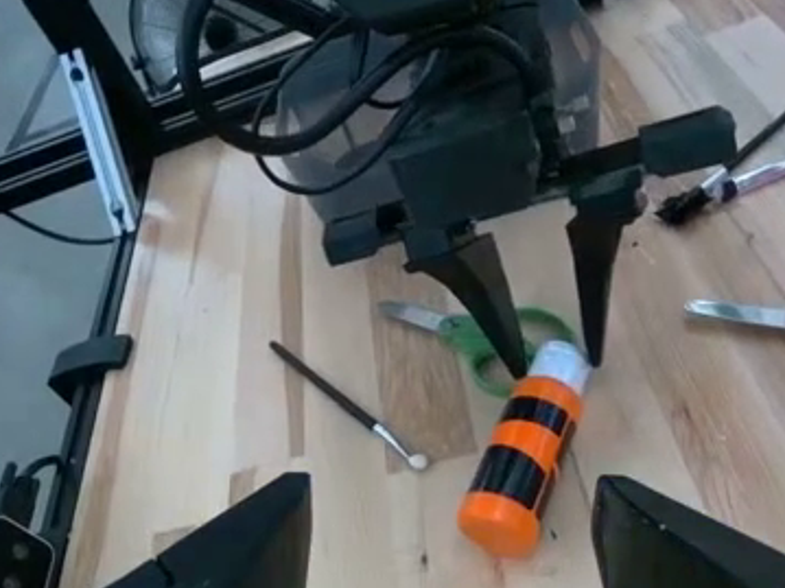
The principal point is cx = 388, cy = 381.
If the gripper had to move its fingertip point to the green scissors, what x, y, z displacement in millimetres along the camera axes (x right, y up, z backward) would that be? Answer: (10, 57, -302)
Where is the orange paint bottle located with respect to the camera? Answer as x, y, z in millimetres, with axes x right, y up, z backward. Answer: (49, -48, -292)
